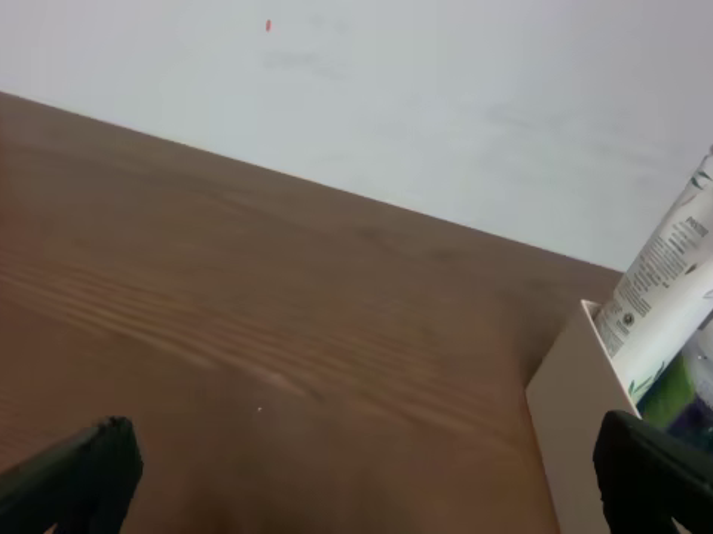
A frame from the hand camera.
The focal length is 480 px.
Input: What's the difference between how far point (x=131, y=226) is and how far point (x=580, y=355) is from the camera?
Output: roughly 5.2 inches
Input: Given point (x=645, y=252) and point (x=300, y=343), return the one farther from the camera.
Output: point (x=300, y=343)
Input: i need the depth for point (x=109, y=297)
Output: roughly 13.8 inches
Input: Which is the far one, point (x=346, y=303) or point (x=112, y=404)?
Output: point (x=346, y=303)
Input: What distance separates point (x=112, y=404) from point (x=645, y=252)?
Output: roughly 13.0 inches
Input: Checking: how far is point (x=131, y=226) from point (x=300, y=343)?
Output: roughly 8.0 inches
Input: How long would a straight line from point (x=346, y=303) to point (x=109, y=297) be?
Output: roughly 7.3 inches
